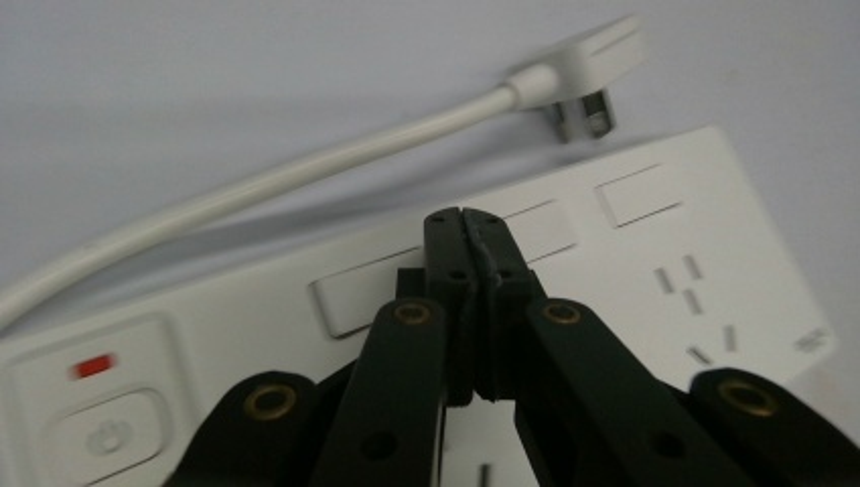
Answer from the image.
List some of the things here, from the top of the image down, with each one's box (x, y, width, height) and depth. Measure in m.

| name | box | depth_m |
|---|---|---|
| white power plug | [505, 16, 140, 124] | 0.135 |
| white power strip | [0, 128, 836, 359] | 0.135 |

